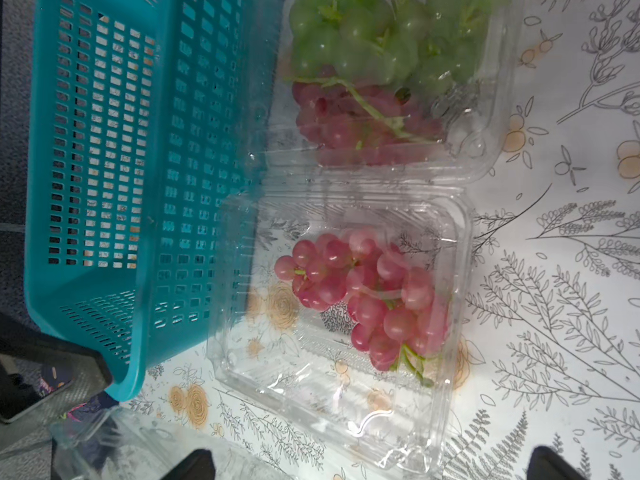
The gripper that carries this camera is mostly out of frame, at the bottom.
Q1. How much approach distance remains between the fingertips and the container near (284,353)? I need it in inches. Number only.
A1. 6.5

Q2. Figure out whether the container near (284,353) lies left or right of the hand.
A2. left

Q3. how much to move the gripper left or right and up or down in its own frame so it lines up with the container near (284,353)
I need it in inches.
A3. left by 2.9; down by 3.6

